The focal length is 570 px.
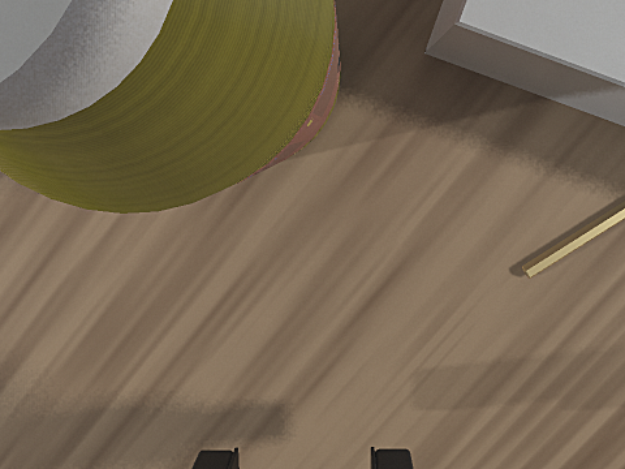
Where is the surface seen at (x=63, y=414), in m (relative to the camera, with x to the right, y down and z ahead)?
(-0.073, 0.053, 0.171)

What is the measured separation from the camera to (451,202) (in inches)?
6.02

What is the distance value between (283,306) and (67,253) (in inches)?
2.43

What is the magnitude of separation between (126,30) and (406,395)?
0.14m

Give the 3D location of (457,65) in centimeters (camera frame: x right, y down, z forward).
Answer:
(3.8, -4.4, 14.6)

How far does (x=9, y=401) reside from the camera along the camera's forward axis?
17.1 cm

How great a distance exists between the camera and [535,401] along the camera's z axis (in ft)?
0.53

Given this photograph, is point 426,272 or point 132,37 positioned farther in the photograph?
point 426,272

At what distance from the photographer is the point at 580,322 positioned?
157mm

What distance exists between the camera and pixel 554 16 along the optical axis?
10.3 cm

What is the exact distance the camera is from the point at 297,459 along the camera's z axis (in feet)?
0.56

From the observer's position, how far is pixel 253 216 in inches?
6.18

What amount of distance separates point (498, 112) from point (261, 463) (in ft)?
0.40

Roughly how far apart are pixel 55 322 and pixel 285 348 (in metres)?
0.07

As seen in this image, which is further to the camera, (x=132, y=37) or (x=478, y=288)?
(x=478, y=288)

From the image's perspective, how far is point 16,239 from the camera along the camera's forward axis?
0.532 feet
